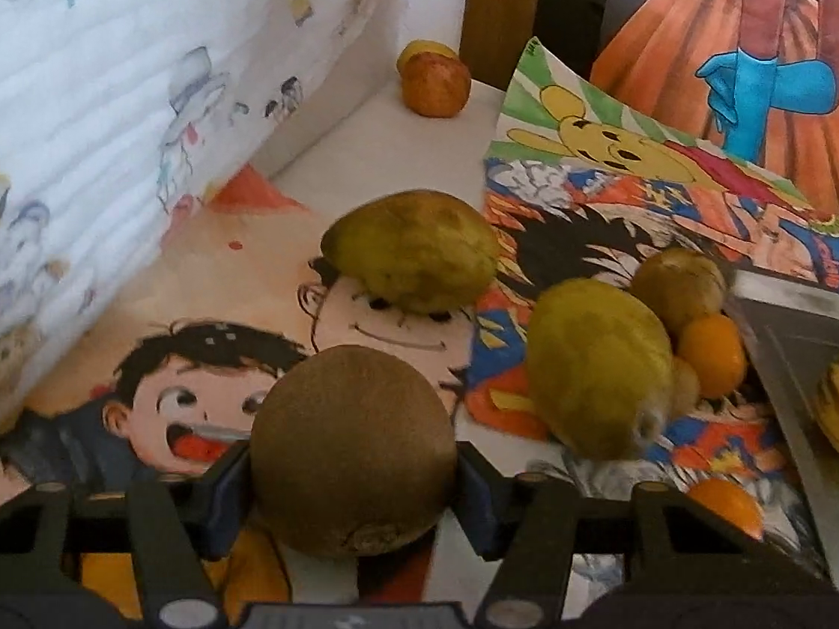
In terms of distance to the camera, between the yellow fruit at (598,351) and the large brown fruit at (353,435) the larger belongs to the yellow fruit.
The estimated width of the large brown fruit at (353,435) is 49 mm.
